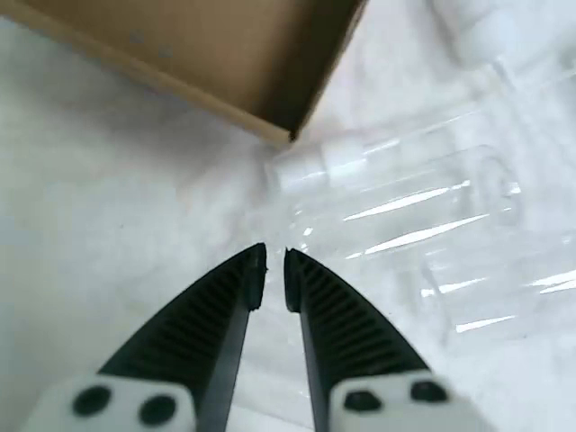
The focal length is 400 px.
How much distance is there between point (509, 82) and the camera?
19.5 centimetres

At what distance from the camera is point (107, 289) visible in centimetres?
20.1

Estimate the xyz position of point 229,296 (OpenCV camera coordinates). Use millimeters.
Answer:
(-18, 22, 112)

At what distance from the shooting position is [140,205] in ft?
0.652

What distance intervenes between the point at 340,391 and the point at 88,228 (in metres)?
0.166

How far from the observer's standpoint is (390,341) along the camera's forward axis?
0.097 m

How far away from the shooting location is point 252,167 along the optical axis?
0.197 m

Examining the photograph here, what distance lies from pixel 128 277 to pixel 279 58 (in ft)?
0.425

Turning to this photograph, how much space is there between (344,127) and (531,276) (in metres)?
0.118

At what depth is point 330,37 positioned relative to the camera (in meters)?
0.192

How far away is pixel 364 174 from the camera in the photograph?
0.647 ft

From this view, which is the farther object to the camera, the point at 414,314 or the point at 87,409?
the point at 414,314

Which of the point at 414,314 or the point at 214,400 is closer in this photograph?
the point at 214,400

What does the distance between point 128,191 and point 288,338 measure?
0.107 m

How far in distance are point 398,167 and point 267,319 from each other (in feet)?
0.324

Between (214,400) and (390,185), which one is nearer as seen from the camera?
(214,400)

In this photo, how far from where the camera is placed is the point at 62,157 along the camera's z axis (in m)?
0.197

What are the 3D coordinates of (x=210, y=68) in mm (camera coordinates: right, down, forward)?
(-39, -70, 192)

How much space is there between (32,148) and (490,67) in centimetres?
22.3

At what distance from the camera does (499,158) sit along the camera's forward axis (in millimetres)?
197

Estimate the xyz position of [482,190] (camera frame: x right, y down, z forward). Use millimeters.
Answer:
(92, -13, 198)
